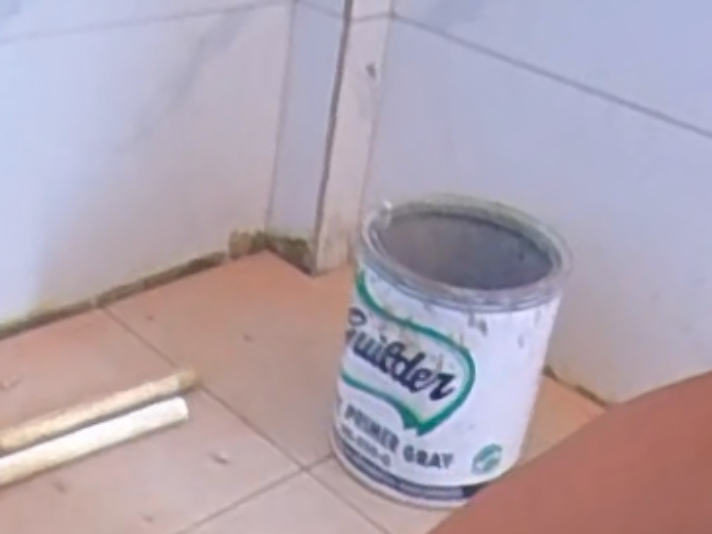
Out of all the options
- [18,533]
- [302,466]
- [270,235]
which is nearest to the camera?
[18,533]

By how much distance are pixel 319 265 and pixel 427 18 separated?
311mm

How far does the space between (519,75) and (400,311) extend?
33.4cm

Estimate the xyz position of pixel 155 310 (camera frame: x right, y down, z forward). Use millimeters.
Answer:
(-206, 44, 1134)

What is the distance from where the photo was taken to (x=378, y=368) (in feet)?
2.94

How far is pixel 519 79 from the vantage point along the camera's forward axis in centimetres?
107.6

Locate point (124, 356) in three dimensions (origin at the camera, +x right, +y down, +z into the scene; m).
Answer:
(-0.221, 0.086, 1.055)

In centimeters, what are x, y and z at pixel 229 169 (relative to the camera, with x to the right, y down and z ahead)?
(-13.6, -10.5, 118.9)

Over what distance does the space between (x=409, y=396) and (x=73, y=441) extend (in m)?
0.28

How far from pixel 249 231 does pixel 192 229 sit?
0.08 m

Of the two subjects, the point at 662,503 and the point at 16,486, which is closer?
the point at 662,503

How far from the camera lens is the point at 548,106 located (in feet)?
3.52

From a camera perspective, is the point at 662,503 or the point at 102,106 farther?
the point at 102,106

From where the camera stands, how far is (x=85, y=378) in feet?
3.31

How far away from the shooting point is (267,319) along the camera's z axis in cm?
114.0

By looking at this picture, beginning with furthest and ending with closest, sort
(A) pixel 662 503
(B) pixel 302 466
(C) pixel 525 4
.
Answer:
1. (C) pixel 525 4
2. (B) pixel 302 466
3. (A) pixel 662 503

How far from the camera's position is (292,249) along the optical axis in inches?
50.11

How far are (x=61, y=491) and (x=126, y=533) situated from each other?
66mm

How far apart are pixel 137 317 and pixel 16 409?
18.9cm

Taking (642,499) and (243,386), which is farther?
(243,386)

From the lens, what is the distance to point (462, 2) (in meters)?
1.07

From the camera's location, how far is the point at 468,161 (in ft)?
3.55

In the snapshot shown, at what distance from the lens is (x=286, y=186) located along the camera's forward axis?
1248mm
